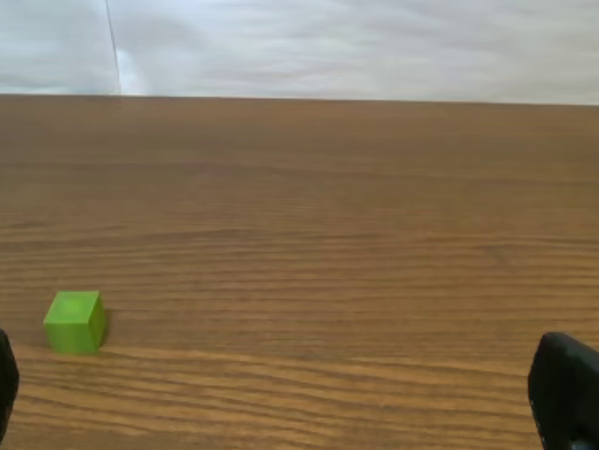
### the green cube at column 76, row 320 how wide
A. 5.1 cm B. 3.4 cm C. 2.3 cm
B

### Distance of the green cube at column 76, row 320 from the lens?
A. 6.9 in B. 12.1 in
B

